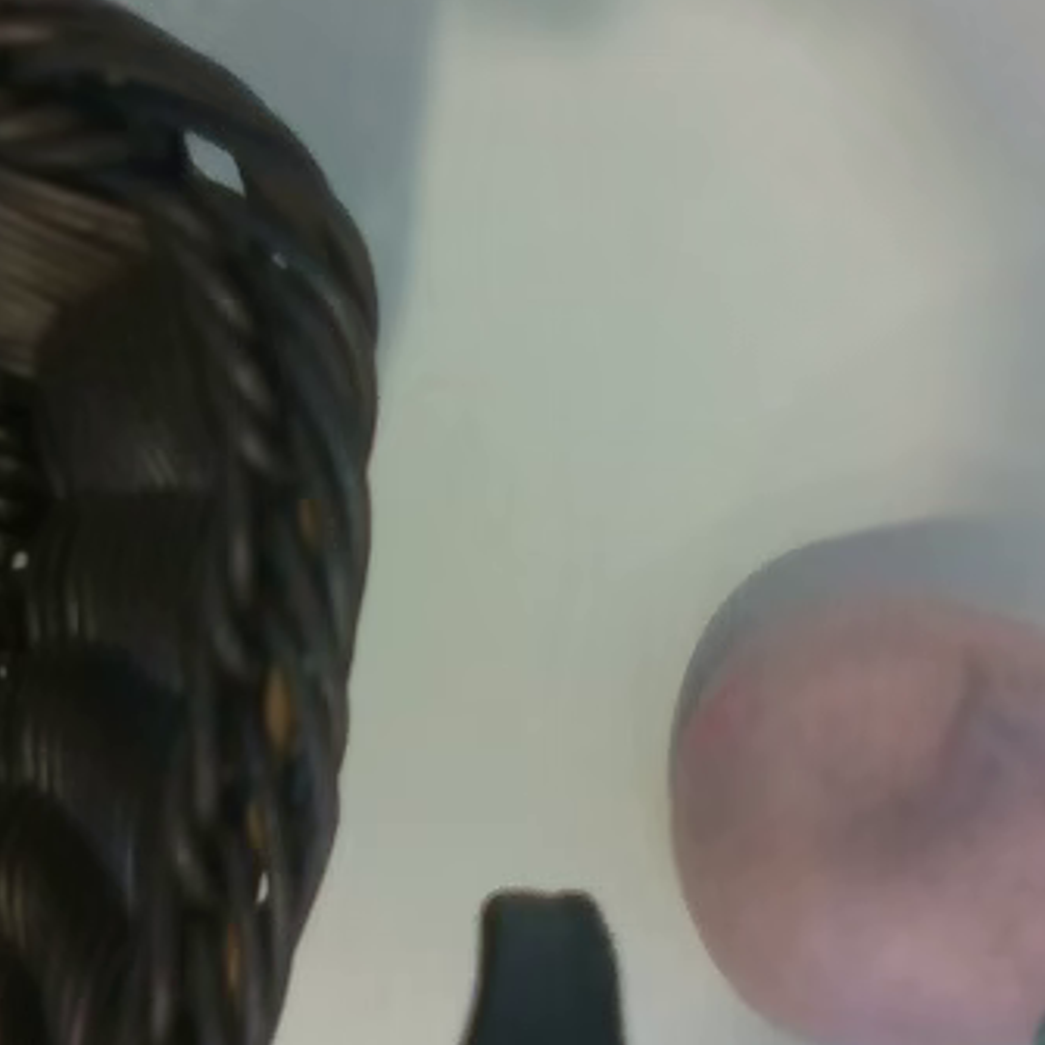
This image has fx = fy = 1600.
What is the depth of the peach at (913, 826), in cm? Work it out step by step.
Actual size ≈ 6.8 cm
Opposite edges: (794, 1030), (1029, 629)
Apparent size = √((1029 − 794)² + (1030 − 629)²) = 465 px
Depth = focal length × actual size ÷ apparent size = 1600 × 6.8 ÷ 465 = 23.4 cm
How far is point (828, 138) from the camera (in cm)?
24.7
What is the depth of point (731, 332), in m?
0.248
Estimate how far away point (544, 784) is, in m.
0.251
